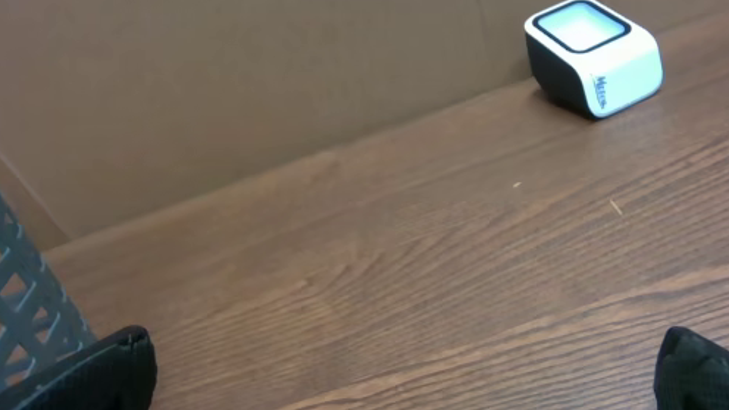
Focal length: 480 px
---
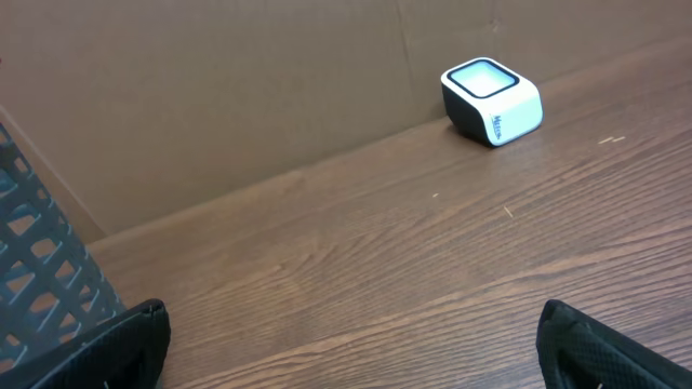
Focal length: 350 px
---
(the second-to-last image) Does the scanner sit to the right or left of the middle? right
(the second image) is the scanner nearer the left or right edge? right
